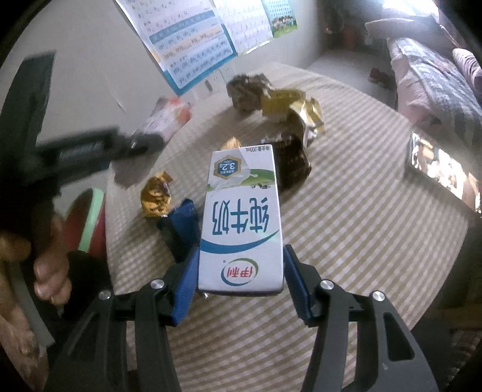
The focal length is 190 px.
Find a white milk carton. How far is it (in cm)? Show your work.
Position in the image: (241, 223)
Edge pixels: (202, 219), (280, 219)
Apparent size = 280 - 202 = 78 px
True size ~ 5.0 cm
Depth = focal length * true size / apparent size = 190 * 5.0 / 78 = 12.2 cm
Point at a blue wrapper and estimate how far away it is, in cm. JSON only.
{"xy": [181, 229], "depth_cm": 18.7}
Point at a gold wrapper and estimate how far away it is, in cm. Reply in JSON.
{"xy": [156, 195], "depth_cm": 23.5}
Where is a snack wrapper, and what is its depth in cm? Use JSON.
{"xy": [168, 117], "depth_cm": 16.1}
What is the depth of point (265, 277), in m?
0.096
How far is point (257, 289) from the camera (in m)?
0.094
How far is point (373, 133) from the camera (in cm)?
20.2
